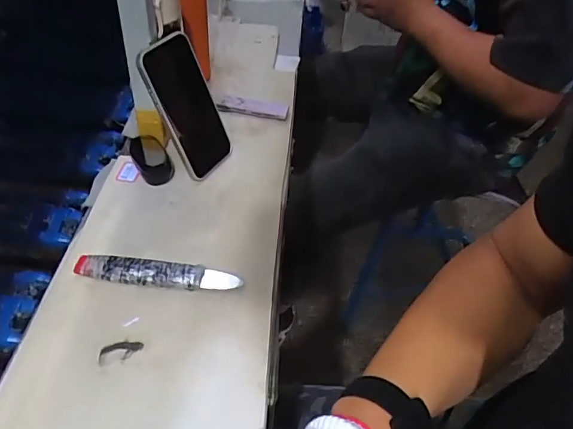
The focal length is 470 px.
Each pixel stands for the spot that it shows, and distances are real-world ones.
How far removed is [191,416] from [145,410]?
38 mm

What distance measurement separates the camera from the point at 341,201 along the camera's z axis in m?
0.853

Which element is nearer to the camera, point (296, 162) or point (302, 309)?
point (302, 309)

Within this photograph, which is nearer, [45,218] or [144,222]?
[144,222]

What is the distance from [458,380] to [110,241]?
1.204 feet

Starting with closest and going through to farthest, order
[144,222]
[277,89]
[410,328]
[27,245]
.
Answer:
[410,328] < [144,222] < [27,245] < [277,89]

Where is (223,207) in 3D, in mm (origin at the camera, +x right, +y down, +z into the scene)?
(-73, -9, 547)

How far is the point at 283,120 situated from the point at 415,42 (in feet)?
0.966

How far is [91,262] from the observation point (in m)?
0.471

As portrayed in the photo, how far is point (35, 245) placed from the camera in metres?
0.602

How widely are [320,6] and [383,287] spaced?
1.482 meters

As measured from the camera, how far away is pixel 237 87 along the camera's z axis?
2.594 feet

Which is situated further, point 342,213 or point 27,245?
point 342,213

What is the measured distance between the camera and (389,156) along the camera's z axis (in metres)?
0.858

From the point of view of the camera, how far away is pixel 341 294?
1243 millimetres

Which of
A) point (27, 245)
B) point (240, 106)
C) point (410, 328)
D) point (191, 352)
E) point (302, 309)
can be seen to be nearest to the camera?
point (410, 328)

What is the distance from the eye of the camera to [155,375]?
16.25 inches

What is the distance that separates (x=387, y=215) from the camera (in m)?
0.918

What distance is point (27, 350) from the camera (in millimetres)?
414

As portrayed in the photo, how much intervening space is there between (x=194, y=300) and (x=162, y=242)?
8.5 centimetres

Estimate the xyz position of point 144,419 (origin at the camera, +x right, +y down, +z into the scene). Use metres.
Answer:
(-0.117, 0.169, 0.388)

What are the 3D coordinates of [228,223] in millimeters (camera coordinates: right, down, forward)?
(-65, 10, 528)

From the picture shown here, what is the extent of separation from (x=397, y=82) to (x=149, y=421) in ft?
2.533
